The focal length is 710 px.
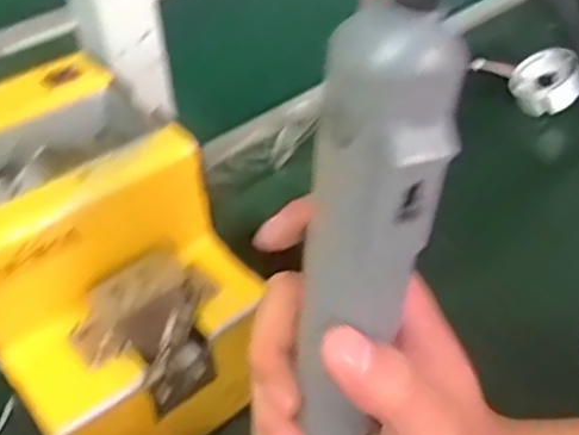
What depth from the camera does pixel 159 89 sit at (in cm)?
48.0

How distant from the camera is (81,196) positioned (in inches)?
13.13

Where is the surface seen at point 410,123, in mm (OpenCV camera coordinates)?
(30, -23, 173)

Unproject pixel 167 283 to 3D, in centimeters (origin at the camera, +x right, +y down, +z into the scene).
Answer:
(-5.9, 3.2, 34.5)

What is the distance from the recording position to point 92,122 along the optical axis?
15.46 inches

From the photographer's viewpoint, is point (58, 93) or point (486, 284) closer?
point (58, 93)

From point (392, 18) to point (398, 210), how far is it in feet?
0.166

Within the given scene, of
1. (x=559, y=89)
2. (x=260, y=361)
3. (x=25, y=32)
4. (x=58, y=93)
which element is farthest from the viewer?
(x=25, y=32)

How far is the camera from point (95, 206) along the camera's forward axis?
1.111 feet

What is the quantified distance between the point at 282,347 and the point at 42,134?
0.202 m

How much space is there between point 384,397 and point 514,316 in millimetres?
433

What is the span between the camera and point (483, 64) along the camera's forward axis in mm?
585

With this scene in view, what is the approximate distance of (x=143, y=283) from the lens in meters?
0.340

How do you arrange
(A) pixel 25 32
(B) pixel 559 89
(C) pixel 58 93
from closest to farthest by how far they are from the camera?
1. (C) pixel 58 93
2. (B) pixel 559 89
3. (A) pixel 25 32

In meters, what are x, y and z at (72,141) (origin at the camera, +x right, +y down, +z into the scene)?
(-0.119, -0.042, 0.389)

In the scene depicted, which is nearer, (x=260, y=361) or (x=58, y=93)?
(x=260, y=361)

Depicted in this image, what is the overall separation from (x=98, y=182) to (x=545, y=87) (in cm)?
39.8

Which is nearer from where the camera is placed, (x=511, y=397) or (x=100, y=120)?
(x=100, y=120)

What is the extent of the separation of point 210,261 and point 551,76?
0.371m

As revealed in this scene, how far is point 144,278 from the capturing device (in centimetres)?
34.2

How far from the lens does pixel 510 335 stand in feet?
2.035

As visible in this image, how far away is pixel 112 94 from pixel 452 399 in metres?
0.259

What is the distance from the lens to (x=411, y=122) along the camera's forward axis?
173 mm
